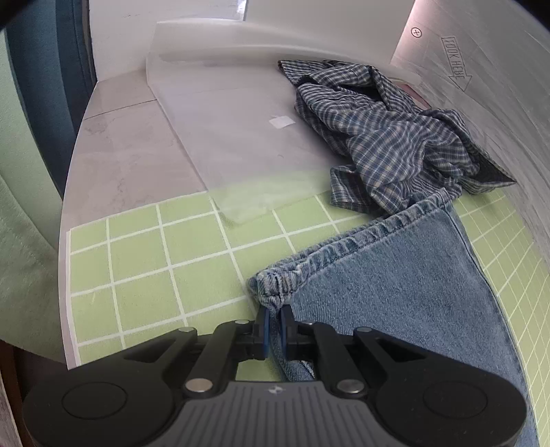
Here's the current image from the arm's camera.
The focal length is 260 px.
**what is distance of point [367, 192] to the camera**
227mm

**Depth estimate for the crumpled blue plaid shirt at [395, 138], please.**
234mm

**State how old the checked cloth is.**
Can't tell from a photo.

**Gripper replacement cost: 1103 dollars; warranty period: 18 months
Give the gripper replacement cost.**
The gripper replacement cost is 1103 dollars.

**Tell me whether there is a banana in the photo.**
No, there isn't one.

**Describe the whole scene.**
A piece of blue denim lies on a green surface marked with a pale grid, with a crumpled dark checked cloth just beyond it. Two black gripper fingers reach in from the bottom edge and meet at the edge of the denim. A clear plastic sheet covers part of the surface in the background.

